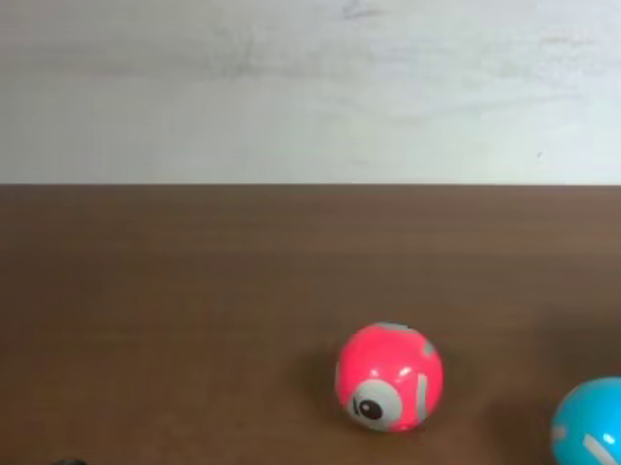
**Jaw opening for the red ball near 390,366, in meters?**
Roughly 0.06 m

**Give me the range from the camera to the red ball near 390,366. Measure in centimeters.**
Roughly 29 cm

